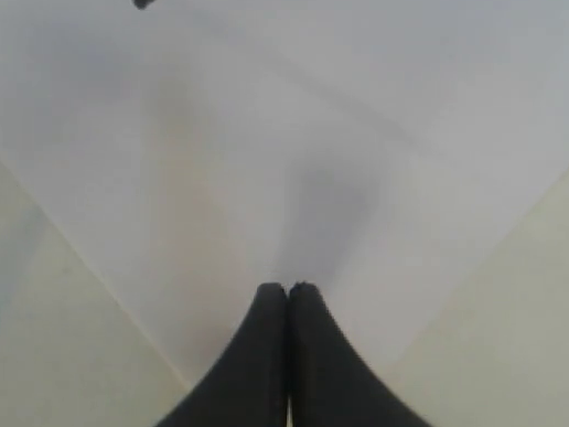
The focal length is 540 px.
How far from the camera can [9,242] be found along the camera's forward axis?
0.117 meters

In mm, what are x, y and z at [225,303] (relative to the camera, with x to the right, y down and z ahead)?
(-14, 22, 133)

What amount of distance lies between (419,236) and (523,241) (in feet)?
0.119

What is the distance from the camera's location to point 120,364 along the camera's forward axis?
0.123 metres

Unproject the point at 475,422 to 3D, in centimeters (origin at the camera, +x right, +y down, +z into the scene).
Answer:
(5.2, 5.7, 15.4)

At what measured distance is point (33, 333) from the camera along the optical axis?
0.385ft

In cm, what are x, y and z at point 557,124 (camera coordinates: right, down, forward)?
(8.9, -2.9, 17.8)

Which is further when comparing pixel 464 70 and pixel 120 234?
pixel 464 70

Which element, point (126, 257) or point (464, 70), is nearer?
point (126, 257)

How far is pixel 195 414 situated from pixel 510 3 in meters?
0.167

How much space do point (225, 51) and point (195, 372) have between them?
0.081 m

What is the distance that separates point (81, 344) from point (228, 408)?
0.198 feet

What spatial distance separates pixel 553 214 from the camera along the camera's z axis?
172 mm

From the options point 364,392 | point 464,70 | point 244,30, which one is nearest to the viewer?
point 364,392

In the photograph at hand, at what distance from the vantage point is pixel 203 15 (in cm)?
13.9

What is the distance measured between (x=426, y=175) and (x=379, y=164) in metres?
0.015

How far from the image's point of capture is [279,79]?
145 mm

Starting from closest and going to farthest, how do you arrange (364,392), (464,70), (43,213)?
(364,392)
(43,213)
(464,70)

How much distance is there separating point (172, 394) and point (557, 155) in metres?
0.138

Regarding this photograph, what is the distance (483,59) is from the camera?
171mm

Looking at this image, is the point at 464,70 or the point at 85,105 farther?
the point at 464,70

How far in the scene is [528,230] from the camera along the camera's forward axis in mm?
168

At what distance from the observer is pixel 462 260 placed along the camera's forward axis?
15.9 centimetres
